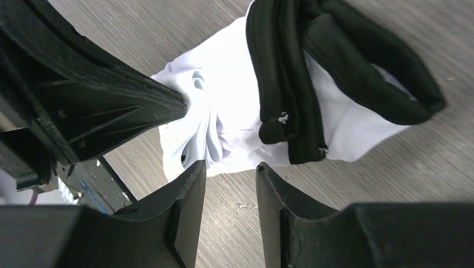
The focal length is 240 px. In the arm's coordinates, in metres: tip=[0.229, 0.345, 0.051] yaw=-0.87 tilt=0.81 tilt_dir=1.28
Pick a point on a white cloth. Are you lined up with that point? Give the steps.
White cloth: pixel (213, 136)
Where the gripper would land if it went straight down: (245, 157)
Offset right in the image ≈ -0.025 m
Offset up in the image ≈ 0.012 m
Image right, in the arm's axes = (cos(yaw), sin(yaw)) = (cos(-0.87), sin(-0.87)) = (0.645, -0.764)
Image up, in the arm's axes = (-sin(yaw), cos(yaw)) = (0.764, 0.645)
Move = offset right × image right + offset up × image up = -0.025 × (0.645, -0.764) + 0.012 × (0.764, 0.645) = (-0.007, 0.027) m
Target = tip + move = (0.229, 0.345) + (-0.007, 0.027) = (0.222, 0.372) m
Length of the move = √((-0.007)² + 0.027²) = 0.028 m
Lined up (within 0.02 m)? 0.028 ≥ 0.02, so no
